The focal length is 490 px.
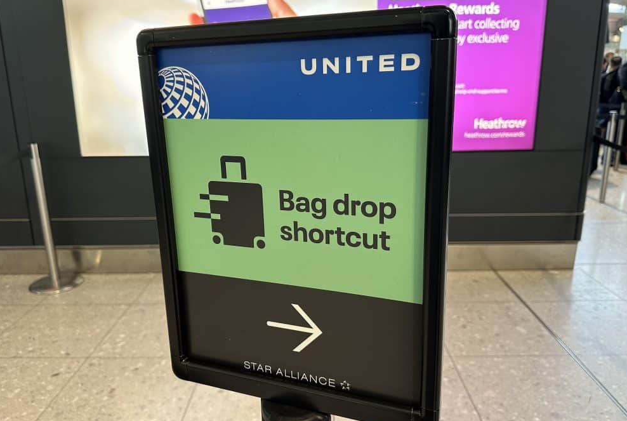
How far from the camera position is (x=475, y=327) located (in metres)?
2.82

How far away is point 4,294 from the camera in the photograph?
3355 mm

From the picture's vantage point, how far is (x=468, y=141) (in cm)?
346

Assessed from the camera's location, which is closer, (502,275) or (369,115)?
(369,115)

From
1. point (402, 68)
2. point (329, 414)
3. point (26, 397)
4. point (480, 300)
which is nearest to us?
point (402, 68)

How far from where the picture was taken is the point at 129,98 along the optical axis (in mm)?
3374

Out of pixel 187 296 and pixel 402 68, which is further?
pixel 187 296

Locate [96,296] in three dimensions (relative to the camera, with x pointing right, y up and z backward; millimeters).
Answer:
(-1470, -584, -3288)

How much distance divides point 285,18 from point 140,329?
2.57 metres

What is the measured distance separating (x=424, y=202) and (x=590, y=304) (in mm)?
2924

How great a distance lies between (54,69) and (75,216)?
1.06 metres

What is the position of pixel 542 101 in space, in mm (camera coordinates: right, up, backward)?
(1579, 754, -3399)

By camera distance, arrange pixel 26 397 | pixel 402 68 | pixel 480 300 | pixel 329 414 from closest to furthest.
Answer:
pixel 402 68 < pixel 329 414 < pixel 26 397 < pixel 480 300

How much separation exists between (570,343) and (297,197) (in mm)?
2444

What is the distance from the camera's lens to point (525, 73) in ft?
10.9

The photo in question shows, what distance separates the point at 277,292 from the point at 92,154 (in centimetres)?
314

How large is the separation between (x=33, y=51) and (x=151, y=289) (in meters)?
1.83

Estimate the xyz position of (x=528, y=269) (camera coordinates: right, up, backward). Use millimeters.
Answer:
(1596, -437, -3656)

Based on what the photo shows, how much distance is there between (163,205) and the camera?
33.0 inches

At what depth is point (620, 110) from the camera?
7.18 meters

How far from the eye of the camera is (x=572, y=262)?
3649mm

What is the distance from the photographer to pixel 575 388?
7.39ft

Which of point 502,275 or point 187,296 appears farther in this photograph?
point 502,275
